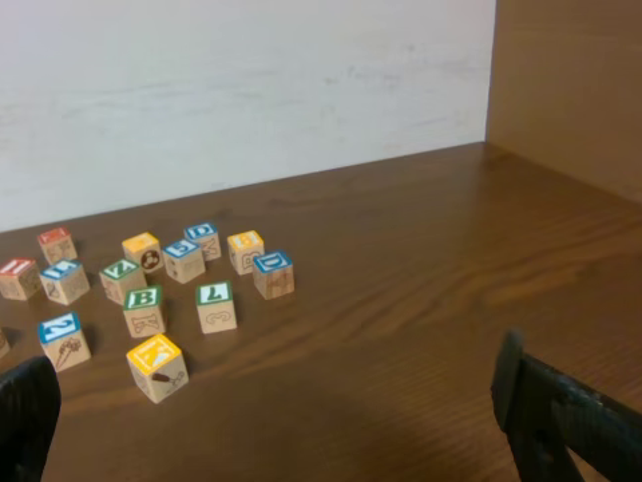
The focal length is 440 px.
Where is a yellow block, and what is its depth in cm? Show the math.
Location: (158, 350)
Edge pixels: (135, 365), (171, 342)
Size in the image = √((171 - 135)² + (365 - 342)²) = 43 px
Real size ≈ 2.9 cm
Depth = focal length × real size / size in the image = 440 × 2.9 / 43 = 29.7 cm
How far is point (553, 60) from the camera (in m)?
0.585
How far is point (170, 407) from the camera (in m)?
0.303
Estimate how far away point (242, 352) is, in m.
0.344
